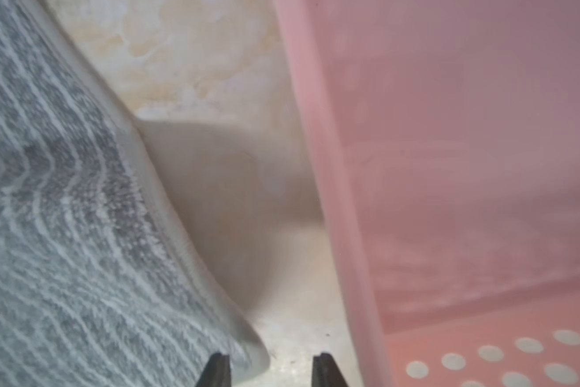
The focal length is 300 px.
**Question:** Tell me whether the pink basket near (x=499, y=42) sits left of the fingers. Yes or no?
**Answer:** No

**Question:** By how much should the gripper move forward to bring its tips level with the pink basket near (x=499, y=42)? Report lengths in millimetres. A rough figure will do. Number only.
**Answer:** 76

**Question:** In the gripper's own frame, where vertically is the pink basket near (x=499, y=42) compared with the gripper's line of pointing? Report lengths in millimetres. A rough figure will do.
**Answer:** up 81

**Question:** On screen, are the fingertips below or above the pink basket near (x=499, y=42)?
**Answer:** Below

